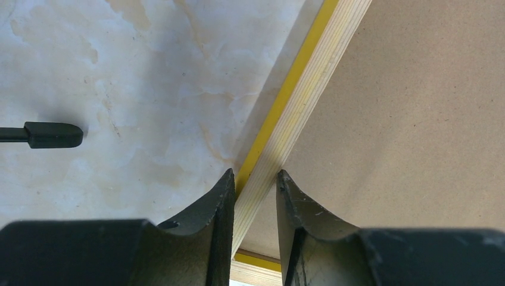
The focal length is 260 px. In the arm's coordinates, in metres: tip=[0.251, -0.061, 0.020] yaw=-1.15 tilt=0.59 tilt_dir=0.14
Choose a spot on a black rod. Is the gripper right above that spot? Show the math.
Black rod: at (50, 134)
Where the gripper would land: (255, 174)
Gap right in the picture: about -0.098 m
Gap up in the picture: about 0.032 m
Picture right, in the arm's axes = (cos(yaw), sin(yaw)) = (cos(-1.15), sin(-1.15)) = (0.408, -0.913)
Picture up, in the arm's axes = (-sin(yaw), cos(yaw)) = (0.913, 0.408)
Move = gap right * picture right + gap up * picture up = -0.098 * (0.408, -0.913) + 0.032 * (0.913, 0.408) = (-0.011, 0.103) m
New position = tip + move = (0.251, -0.061) + (-0.011, 0.103) = (0.240, 0.042) m
Distance to move = sqrt((-0.011)^2 + 0.103^2) = 0.104 m
Lined up (within 0.02 m)? 0.104 >= 0.02, so no
